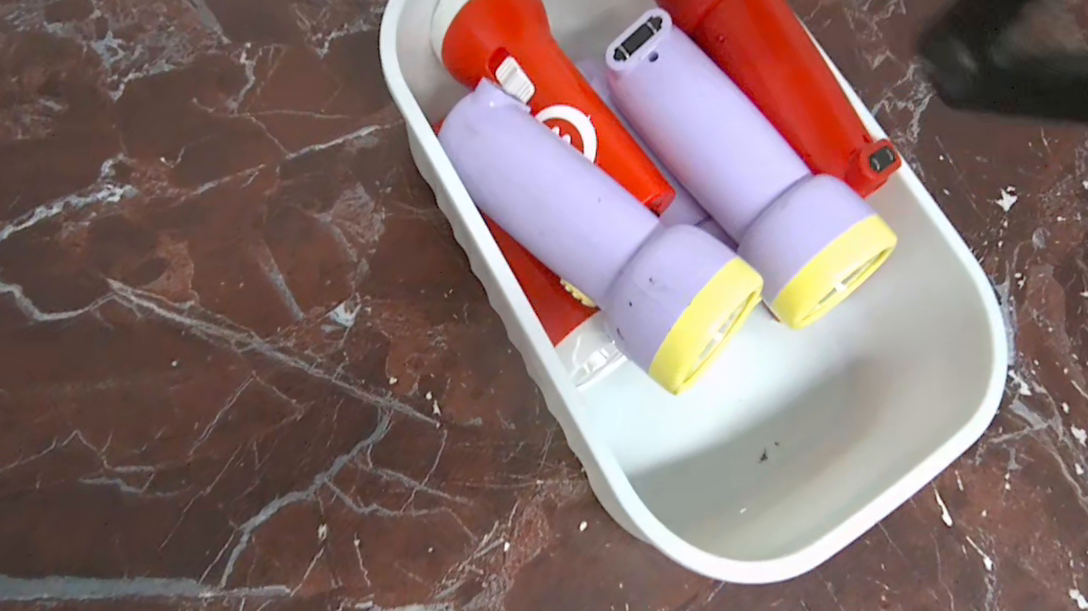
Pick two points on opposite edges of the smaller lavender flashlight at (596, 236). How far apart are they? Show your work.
Actual size ~ 11.9 cm
Endpoints: (448, 115), (725, 341)
Apparent size = sqrt((725 - 448)**2 + (341 - 115)**2) = 357 px
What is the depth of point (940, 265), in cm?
26.7
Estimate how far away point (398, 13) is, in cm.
26.3
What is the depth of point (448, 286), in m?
0.299
